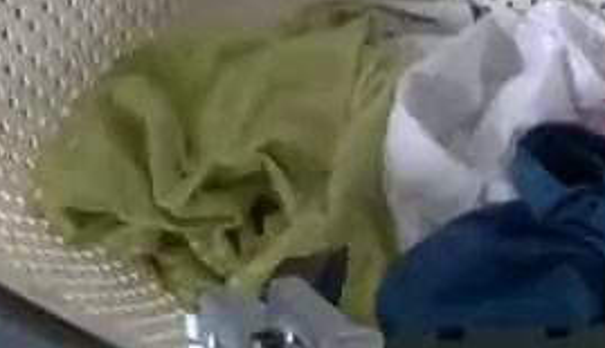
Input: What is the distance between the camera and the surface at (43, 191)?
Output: It's roughly 48.6 centimetres from the lens.
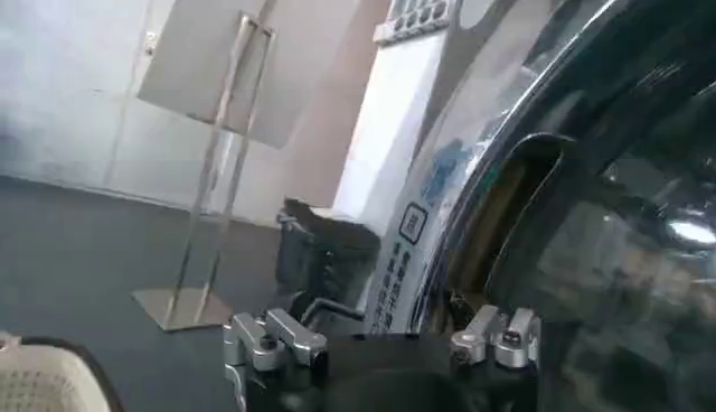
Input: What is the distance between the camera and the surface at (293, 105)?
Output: It's roughly 142.7 centimetres from the lens.
